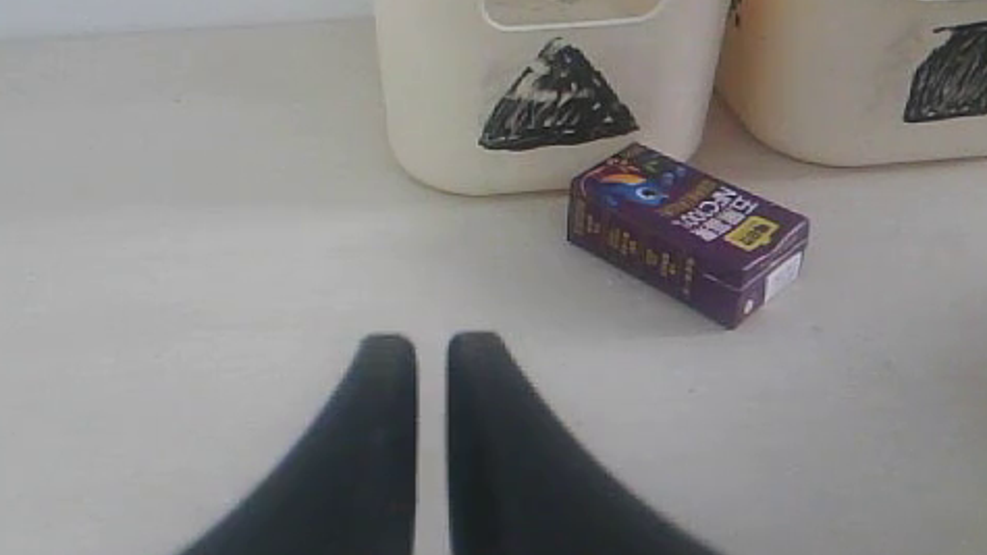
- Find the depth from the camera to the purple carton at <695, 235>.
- roughly 39.9 cm
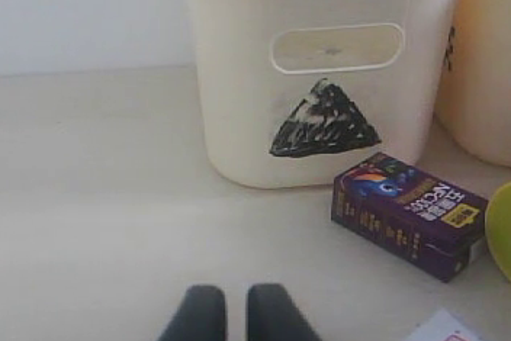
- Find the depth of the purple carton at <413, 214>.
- roughly 40.1 cm
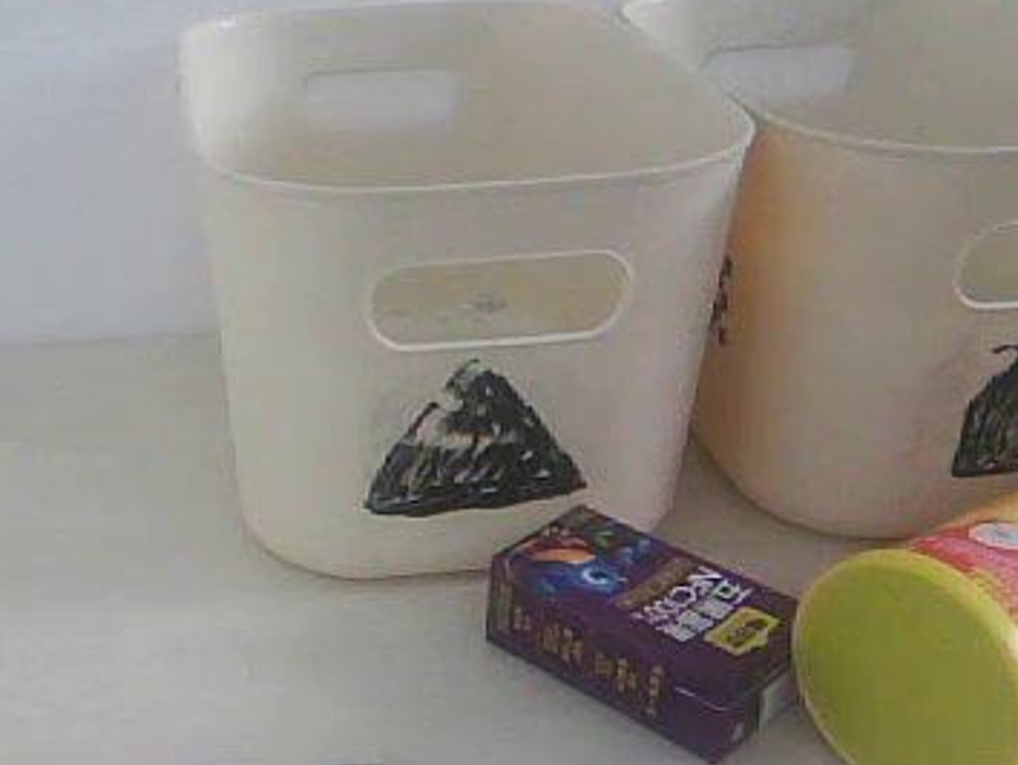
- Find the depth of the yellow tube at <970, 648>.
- roughly 33.9 cm
